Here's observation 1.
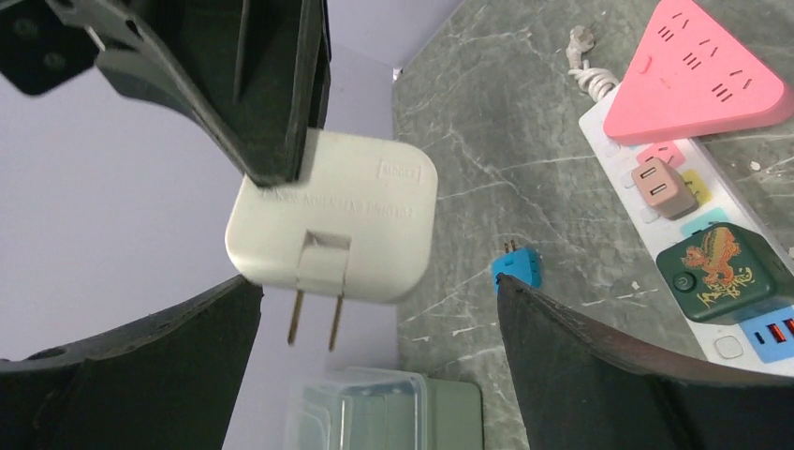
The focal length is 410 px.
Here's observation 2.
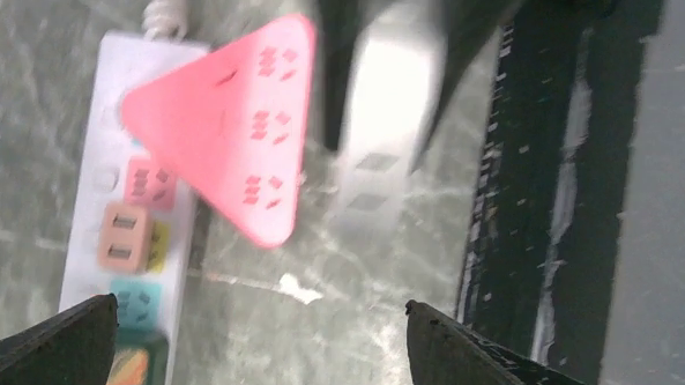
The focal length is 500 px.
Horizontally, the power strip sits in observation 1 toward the right.
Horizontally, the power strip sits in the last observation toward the left.
